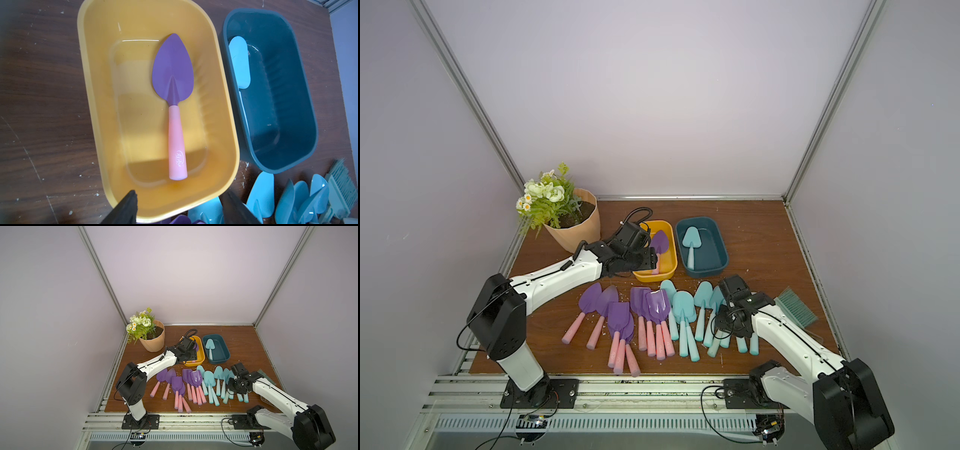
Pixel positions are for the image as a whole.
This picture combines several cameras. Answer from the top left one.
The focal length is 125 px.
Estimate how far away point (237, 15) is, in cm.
20.9
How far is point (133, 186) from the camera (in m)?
0.180
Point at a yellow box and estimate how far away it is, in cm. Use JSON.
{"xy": [92, 96], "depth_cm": 12.9}
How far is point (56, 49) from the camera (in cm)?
17.6
